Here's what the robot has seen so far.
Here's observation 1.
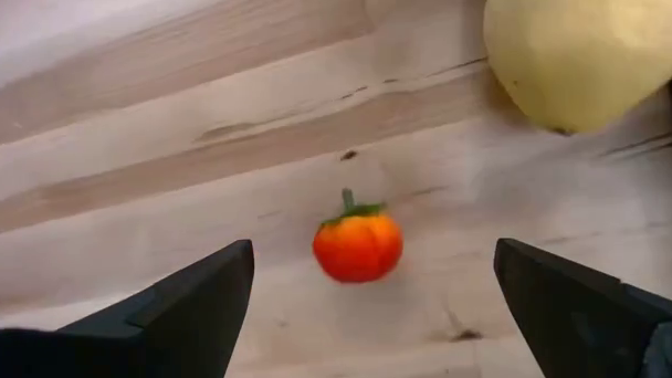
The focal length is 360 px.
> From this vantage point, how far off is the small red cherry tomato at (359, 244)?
5.1 inches
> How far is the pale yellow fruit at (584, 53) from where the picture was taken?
3.6 inches
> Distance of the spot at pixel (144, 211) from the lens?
6.9 inches
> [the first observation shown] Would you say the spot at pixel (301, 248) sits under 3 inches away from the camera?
no
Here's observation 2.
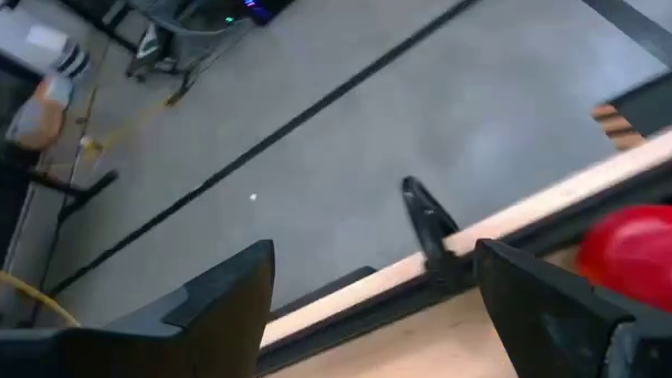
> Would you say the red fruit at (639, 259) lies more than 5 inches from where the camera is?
yes
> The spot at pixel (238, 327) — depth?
3.1 inches
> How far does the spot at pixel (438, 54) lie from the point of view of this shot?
58.5 inches
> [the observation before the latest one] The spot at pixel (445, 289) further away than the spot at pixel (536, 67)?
yes
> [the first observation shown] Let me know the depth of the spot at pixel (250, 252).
4.1 inches
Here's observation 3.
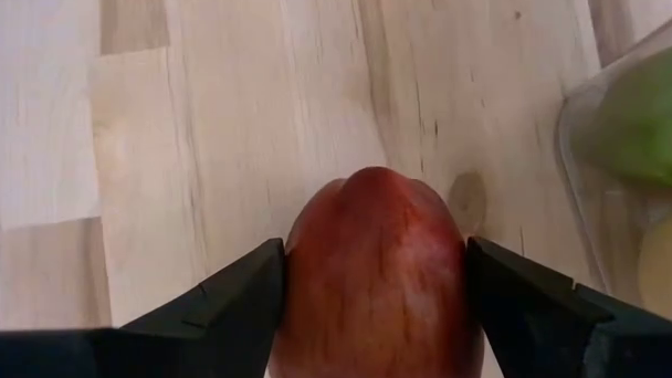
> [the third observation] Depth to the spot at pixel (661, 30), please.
4.6 inches
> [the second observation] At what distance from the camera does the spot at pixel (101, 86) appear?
131.3 inches
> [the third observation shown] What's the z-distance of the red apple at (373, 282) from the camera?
3.2 inches
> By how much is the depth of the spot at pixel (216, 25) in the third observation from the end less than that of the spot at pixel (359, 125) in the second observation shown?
54.7 inches
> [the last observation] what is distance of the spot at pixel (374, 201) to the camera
3.5 inches
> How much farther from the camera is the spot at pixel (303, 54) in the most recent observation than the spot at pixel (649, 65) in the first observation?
1.1 inches
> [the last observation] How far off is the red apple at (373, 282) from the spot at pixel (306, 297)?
0.7 inches
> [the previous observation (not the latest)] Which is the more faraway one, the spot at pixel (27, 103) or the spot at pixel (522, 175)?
the spot at pixel (27, 103)
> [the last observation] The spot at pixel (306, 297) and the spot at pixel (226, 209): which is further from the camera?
the spot at pixel (226, 209)
